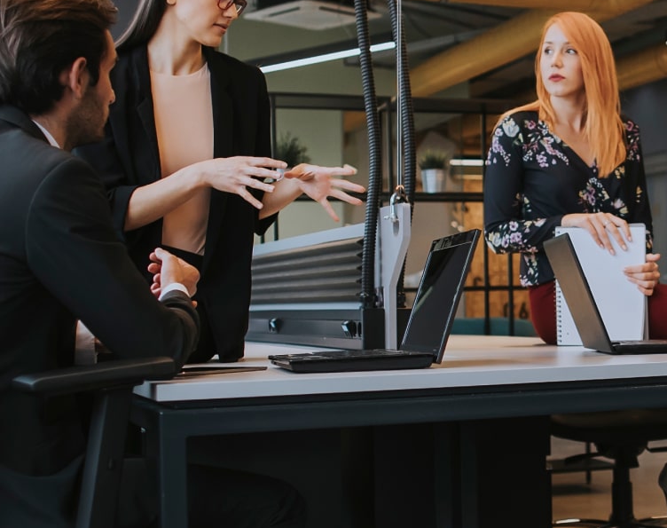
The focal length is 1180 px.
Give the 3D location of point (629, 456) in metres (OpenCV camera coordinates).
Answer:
(1.03, 0.67, 4.04)

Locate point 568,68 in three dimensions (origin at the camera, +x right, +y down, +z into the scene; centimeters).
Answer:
(58, -48, 290)

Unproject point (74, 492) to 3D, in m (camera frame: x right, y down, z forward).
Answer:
(-0.35, 0.32, 1.67)

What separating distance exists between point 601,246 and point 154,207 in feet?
2.96

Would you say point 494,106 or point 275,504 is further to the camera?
point 494,106

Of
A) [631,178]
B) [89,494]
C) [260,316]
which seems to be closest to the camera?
[89,494]

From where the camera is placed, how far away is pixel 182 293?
2000 millimetres

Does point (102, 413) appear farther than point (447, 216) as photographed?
No

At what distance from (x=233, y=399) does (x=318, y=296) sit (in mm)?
1550

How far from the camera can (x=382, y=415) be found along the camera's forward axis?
182 cm

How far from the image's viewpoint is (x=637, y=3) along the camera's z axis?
8.86 meters

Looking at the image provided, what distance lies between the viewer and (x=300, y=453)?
9.52 feet

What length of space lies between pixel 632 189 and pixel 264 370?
133cm

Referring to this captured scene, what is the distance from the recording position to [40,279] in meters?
1.68

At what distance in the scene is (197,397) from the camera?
1724mm

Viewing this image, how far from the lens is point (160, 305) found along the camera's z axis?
179cm

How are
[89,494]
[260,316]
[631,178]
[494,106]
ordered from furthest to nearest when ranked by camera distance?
[494,106]
[260,316]
[631,178]
[89,494]

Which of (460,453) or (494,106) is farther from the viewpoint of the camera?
(494,106)

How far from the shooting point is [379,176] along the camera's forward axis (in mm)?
2017

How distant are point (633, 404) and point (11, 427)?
3.29 ft

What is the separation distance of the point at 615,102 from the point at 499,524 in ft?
3.99

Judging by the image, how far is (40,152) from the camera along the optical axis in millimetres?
1710

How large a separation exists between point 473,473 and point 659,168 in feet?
35.2
